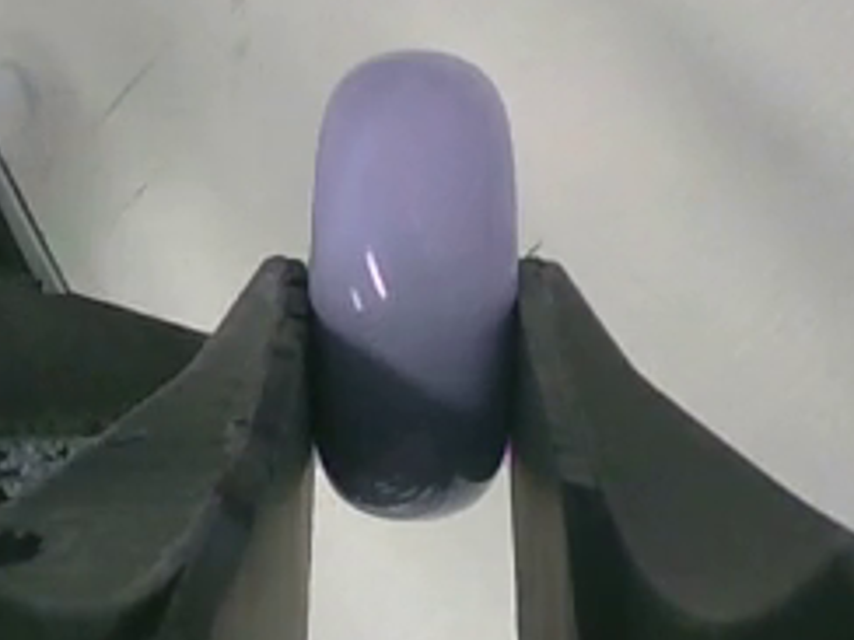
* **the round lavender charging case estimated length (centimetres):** 4.6
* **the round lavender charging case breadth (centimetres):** 1.9
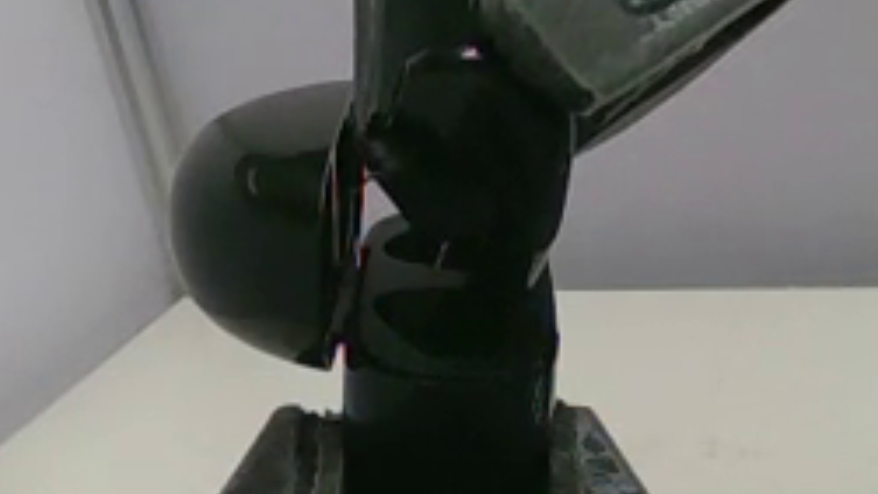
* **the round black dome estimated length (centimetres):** 2.4
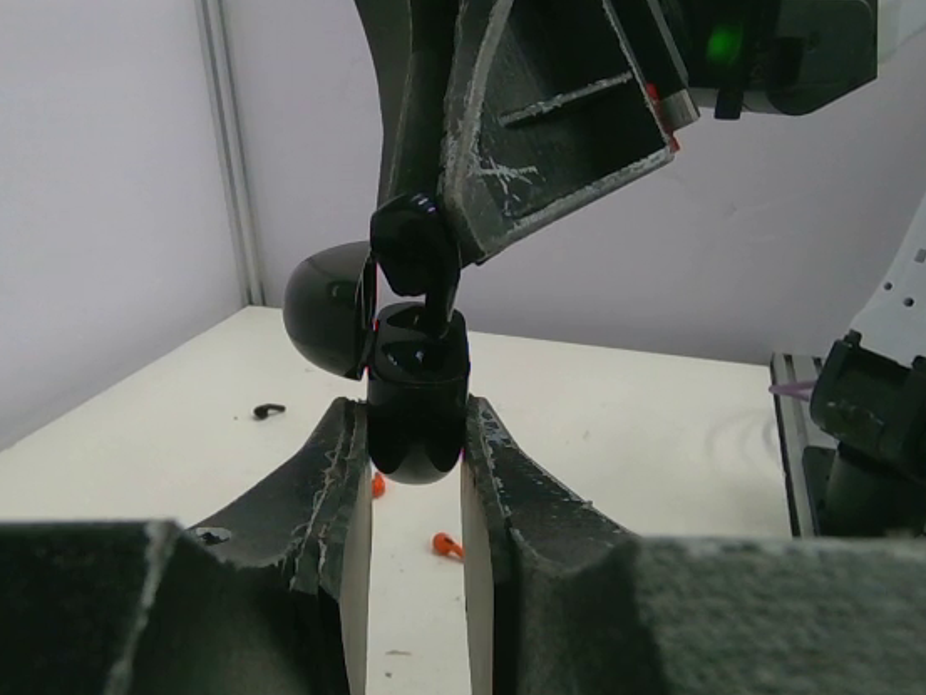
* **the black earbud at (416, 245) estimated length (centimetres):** 2.4
